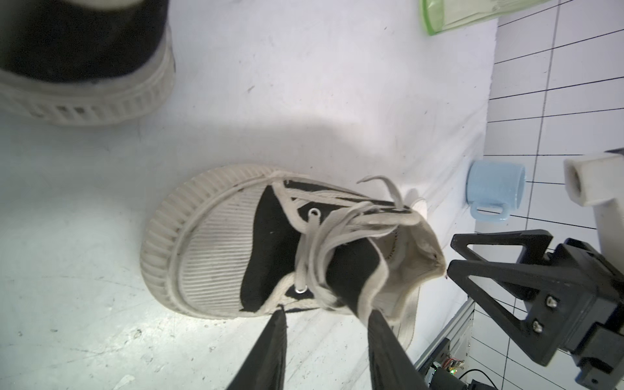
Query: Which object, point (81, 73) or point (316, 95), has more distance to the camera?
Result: Point (316, 95) is further away.
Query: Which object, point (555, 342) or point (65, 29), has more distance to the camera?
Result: Point (555, 342) is further away.
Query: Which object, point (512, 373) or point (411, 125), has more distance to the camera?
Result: Point (512, 373) is further away.
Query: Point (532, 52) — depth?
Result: About 50.9 cm from the camera.
